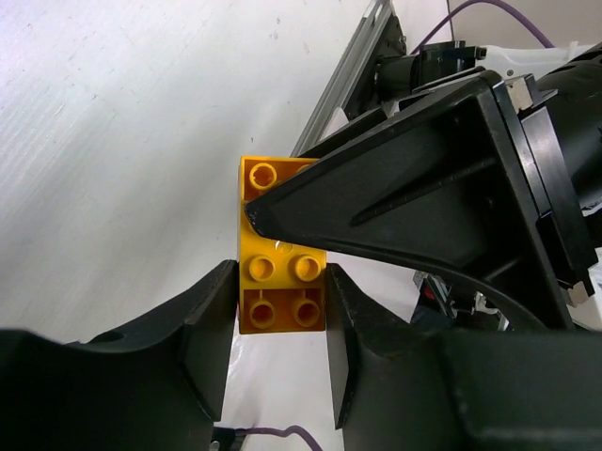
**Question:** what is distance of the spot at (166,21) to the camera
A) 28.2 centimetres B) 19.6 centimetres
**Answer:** A

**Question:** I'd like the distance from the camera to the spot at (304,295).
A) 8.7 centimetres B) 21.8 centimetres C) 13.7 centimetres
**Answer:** C

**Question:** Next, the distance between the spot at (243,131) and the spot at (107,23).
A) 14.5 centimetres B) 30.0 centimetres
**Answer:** A

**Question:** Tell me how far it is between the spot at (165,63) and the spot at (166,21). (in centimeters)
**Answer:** 3.1 centimetres

